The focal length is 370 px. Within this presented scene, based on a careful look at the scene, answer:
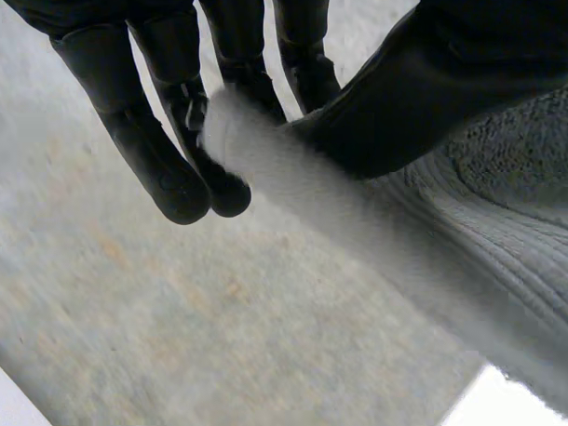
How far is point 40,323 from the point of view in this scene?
0.54m

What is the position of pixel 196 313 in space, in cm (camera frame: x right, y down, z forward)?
(-14.0, 16.1, 57.8)

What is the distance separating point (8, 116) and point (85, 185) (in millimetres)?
168

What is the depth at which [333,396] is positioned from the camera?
0.59 m

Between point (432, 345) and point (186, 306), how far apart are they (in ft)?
1.40

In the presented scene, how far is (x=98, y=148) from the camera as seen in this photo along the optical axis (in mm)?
606

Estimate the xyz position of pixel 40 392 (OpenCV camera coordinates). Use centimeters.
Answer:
(-35.4, 26.1, 52.3)

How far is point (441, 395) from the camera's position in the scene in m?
0.62

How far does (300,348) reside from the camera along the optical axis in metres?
0.59

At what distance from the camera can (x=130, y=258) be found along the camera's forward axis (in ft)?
1.90

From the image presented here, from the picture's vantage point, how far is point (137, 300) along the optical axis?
567mm

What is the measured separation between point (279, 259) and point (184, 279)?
0.520 feet

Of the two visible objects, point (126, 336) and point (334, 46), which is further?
point (334, 46)

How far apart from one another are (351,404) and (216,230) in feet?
1.19

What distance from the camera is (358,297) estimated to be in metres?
0.63

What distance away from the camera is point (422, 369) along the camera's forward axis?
62.1 centimetres

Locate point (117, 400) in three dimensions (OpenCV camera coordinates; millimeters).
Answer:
(-247, 280, 536)

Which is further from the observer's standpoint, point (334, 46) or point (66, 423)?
point (334, 46)

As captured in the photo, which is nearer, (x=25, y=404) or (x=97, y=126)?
(x=25, y=404)

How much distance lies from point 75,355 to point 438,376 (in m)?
0.59

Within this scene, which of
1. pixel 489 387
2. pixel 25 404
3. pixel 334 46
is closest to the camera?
pixel 25 404

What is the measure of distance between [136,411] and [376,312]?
0.41 m

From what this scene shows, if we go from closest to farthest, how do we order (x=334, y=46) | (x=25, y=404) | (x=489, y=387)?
(x=25, y=404), (x=489, y=387), (x=334, y=46)
